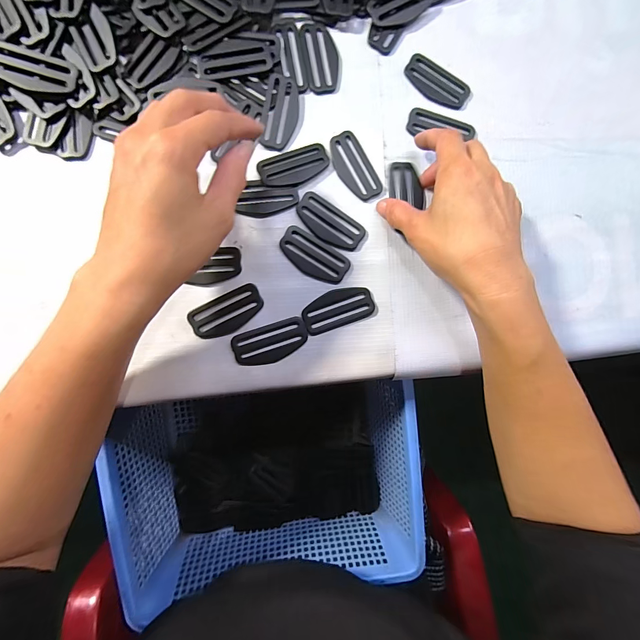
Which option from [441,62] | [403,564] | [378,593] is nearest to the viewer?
[378,593]

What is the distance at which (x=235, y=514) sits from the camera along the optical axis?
410 mm

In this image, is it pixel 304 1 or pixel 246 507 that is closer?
pixel 304 1

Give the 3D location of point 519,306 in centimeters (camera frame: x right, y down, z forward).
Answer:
(12.4, -0.8, 20.5)

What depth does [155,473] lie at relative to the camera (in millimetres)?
374

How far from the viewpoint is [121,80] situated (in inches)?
10.22

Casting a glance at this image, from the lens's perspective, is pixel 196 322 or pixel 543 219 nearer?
pixel 196 322

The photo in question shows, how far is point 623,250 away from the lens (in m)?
0.294

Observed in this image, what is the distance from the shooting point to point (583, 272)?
29.4 cm

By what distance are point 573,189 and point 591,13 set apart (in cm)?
17.1

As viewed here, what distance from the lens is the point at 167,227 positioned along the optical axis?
169 mm

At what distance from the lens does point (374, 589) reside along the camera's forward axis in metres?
0.232

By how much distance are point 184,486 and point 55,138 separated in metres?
0.379

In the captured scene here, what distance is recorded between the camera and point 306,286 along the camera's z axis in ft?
0.896

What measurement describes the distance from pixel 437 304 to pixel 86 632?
0.511 meters

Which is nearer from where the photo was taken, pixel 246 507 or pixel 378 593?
pixel 378 593

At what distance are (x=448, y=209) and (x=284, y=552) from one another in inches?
15.33

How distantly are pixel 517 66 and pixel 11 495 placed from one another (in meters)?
0.490

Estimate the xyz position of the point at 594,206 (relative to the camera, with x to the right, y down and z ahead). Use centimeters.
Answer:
(24.7, -10.2, 29.8)

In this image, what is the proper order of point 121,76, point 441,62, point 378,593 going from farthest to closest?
point 441,62
point 121,76
point 378,593

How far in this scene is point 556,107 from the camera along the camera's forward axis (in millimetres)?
297

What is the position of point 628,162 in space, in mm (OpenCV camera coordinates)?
(282, -144, 303)

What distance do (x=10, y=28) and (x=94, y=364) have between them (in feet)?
0.871
